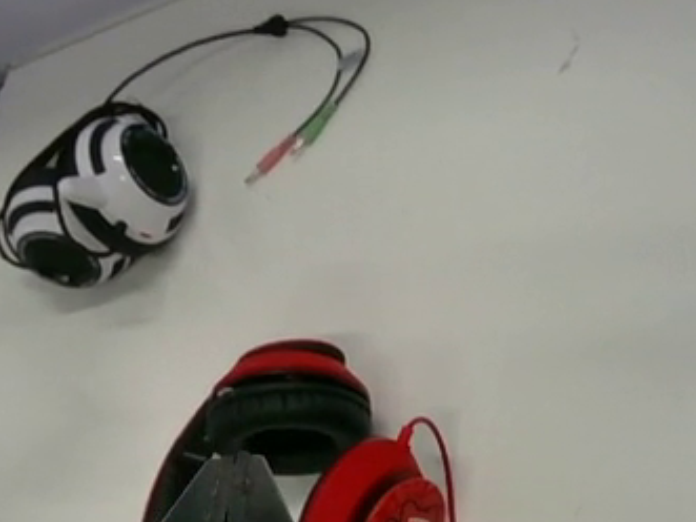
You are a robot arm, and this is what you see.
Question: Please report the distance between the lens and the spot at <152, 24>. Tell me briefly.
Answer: I'd estimate 80.4 cm.

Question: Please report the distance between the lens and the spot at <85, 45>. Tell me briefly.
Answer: I'd estimate 86.0 cm.

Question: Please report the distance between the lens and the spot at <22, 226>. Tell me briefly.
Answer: I'd estimate 59.7 cm.

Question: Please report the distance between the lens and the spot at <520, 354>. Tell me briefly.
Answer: I'd estimate 43.6 cm.

